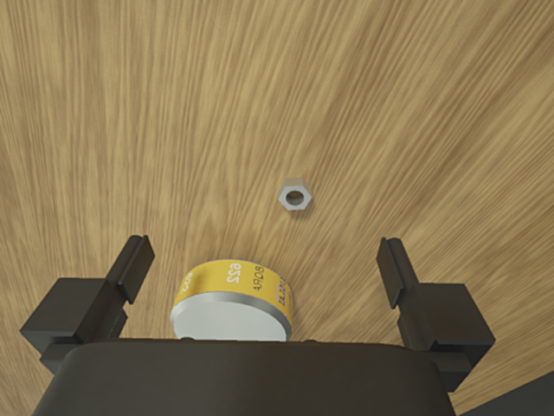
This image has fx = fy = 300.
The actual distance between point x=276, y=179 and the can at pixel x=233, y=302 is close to 80 mm.
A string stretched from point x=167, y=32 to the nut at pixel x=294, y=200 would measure 100 mm.
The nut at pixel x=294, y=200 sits 173 mm from the camera.
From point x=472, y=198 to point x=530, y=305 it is 125 mm.
